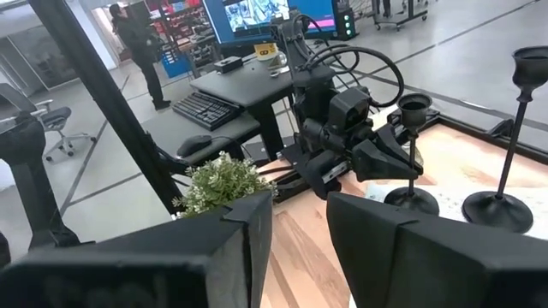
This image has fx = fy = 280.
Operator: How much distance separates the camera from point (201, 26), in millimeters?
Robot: I'd say 3925 millimeters.
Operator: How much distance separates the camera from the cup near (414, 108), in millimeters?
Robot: I'd say 395 millimeters.
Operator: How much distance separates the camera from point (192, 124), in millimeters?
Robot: I'd say 1140 millimeters.
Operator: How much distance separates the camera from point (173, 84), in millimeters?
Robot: I'd say 4483 millimeters.
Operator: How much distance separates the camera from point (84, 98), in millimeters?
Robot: I'd say 4944 millimeters.
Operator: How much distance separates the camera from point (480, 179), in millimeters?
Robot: I'd say 590 millimeters.
